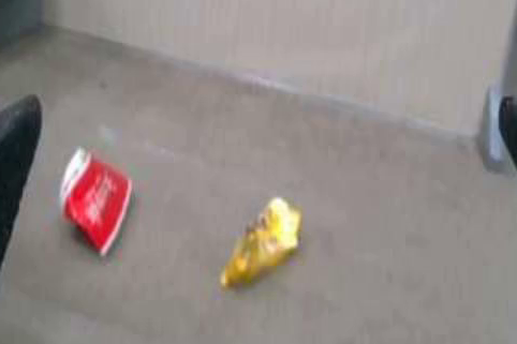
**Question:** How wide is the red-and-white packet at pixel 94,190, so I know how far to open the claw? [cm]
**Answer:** 9.5

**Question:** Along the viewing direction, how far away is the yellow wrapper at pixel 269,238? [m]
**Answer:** 0.781

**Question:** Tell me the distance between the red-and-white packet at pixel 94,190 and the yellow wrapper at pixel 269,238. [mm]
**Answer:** 262

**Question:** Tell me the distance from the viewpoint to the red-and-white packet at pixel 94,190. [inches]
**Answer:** 29.9

